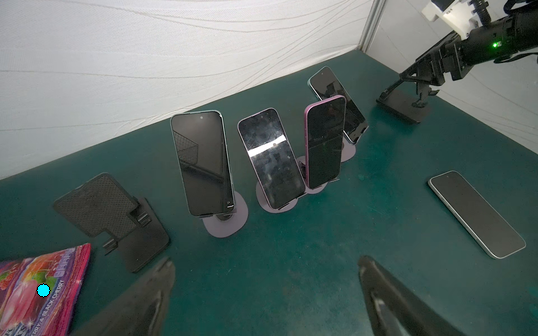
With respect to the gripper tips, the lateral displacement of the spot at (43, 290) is 31.4 centimeters to the left.
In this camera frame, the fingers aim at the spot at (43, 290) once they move down.
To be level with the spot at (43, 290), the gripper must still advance 10.5 centimeters.
